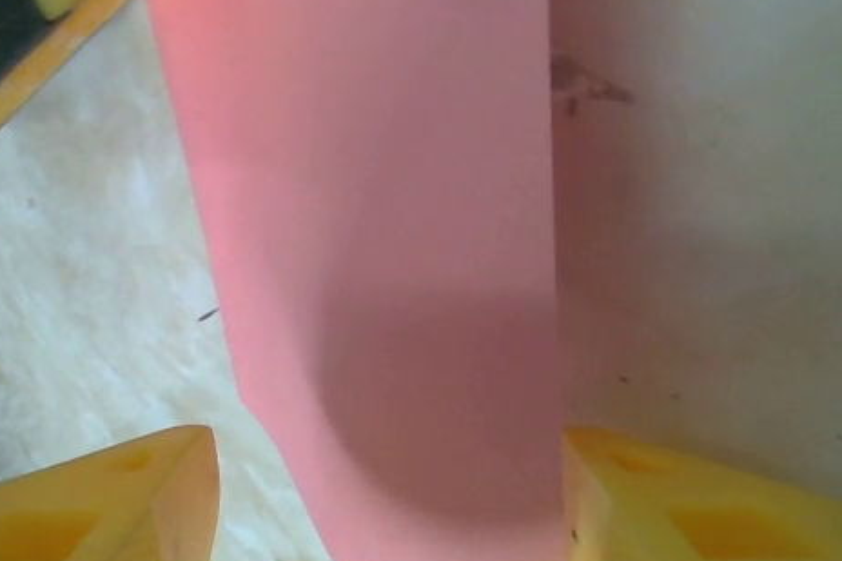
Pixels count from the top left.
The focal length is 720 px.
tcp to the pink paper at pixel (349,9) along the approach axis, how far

1.2 in

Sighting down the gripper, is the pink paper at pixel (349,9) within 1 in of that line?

no

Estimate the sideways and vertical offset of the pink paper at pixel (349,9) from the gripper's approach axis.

left: 0.2 in, then up: 2.1 in

